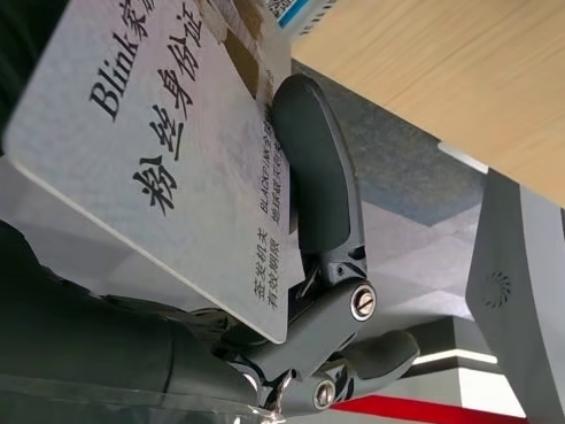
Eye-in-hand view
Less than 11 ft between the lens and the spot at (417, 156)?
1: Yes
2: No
1
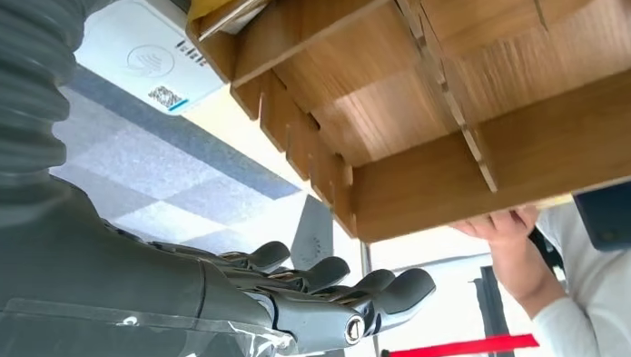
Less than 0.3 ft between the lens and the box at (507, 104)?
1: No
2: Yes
1
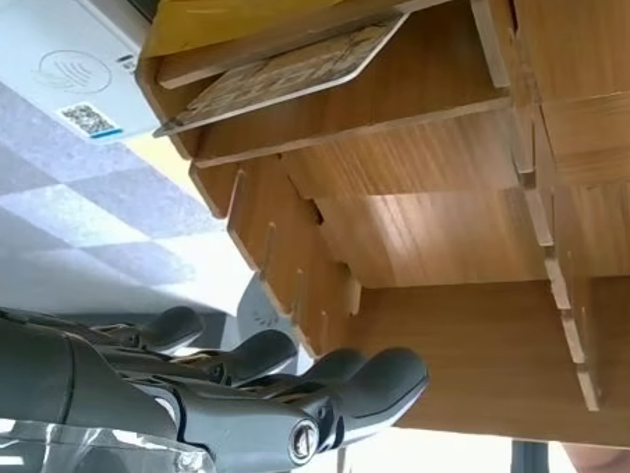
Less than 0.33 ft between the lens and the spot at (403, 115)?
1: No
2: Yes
1
